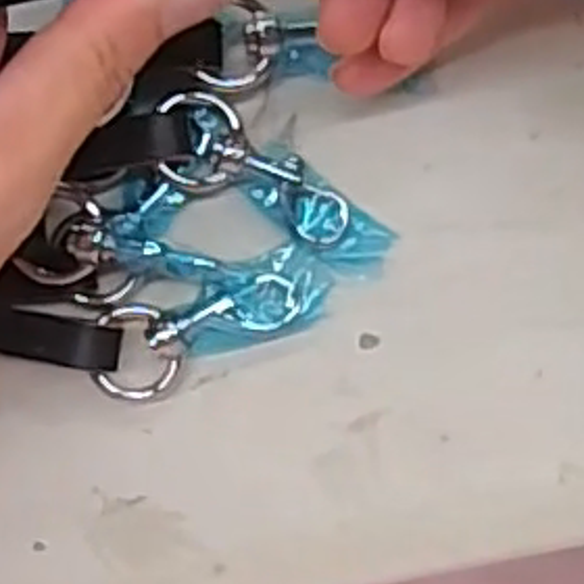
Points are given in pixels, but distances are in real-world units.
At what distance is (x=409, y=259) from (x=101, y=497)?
0.305 ft

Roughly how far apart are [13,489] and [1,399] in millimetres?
22

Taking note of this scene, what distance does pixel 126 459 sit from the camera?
0.278 meters

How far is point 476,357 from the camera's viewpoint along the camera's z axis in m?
0.275

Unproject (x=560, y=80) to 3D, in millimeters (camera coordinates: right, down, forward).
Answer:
(61, -48, 269)

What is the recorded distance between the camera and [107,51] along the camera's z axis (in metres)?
0.213

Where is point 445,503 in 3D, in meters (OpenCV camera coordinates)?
(0.036, 0.050, 0.275)

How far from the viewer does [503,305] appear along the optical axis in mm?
274

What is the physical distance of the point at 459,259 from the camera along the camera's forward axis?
0.896ft

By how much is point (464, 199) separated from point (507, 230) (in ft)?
0.041

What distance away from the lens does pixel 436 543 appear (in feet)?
0.901

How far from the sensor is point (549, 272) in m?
0.273

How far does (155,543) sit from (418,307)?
8.4 centimetres

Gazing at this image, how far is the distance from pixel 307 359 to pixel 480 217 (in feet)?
0.171

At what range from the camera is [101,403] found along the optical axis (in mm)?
277

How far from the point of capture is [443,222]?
272mm

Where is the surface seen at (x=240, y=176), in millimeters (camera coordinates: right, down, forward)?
(-12, -26, 264)

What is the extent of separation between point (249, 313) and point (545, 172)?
0.076 metres
